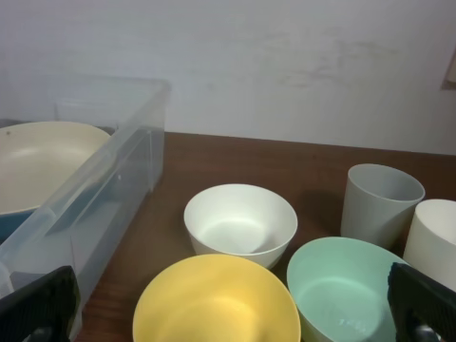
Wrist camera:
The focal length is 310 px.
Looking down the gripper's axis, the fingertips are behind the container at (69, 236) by 104 mm.
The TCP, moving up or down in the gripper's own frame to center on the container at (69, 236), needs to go 61 mm down.
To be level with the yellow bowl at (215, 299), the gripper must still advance 133 mm.
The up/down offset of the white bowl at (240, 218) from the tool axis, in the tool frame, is 141 mm down.
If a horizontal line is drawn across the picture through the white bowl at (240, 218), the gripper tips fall below it.
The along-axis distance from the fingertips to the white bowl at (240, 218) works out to 250 mm.
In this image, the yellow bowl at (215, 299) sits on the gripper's left.
